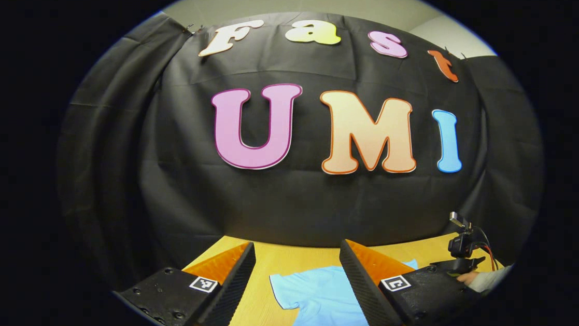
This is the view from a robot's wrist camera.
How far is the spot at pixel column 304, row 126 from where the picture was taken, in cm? 49 cm from the camera.
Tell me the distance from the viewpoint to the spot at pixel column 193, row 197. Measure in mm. It's about 557 mm away.
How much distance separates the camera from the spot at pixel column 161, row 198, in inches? The camera is 21 in from the spot at pixel column 161, row 198.
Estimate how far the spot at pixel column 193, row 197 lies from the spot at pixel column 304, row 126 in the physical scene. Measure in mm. My estimate is 507 mm.
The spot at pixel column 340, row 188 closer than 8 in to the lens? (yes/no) no
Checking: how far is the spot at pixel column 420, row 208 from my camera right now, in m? Approximately 0.43 m.
